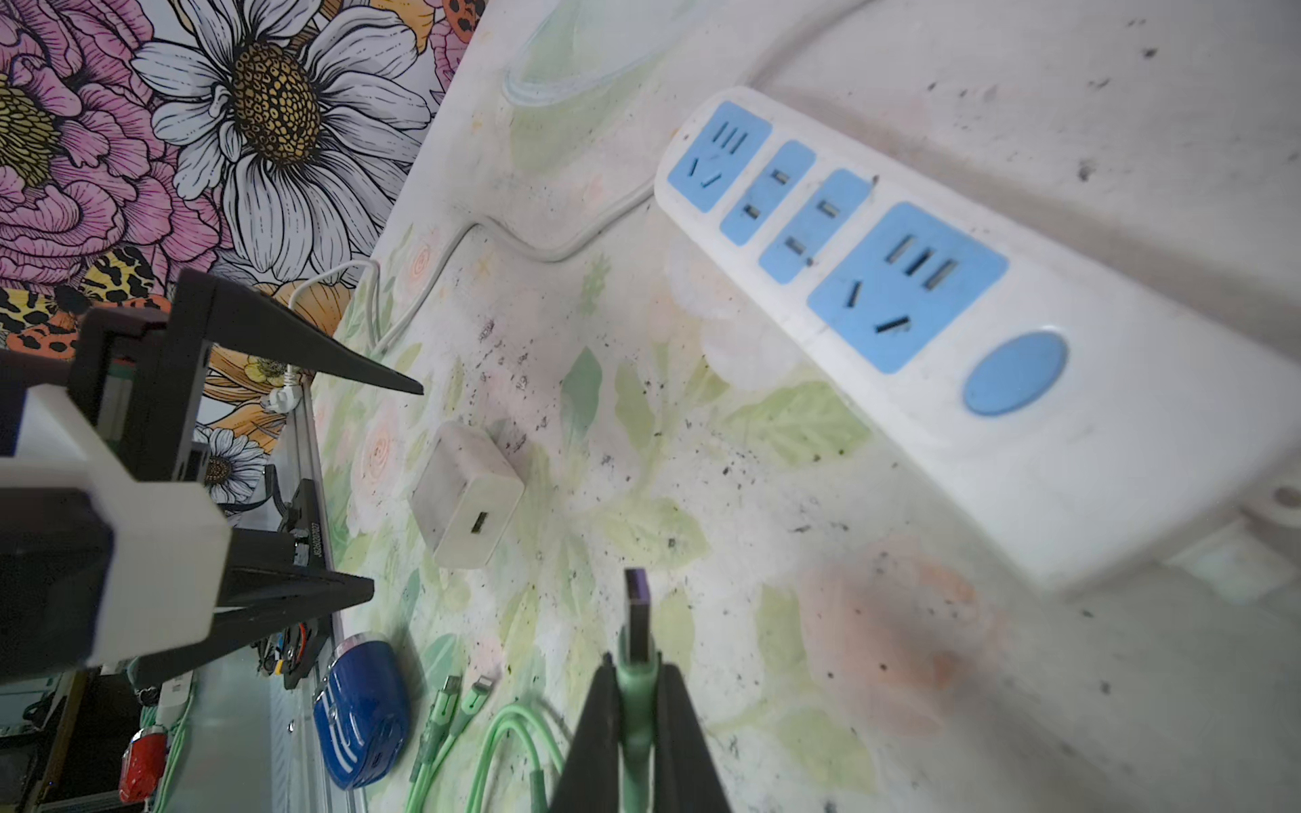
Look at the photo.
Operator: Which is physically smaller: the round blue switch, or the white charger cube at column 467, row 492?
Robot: The round blue switch.
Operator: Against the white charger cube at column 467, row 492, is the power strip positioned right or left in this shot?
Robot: Right.
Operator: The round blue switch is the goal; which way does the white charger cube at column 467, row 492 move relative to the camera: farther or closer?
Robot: Closer.
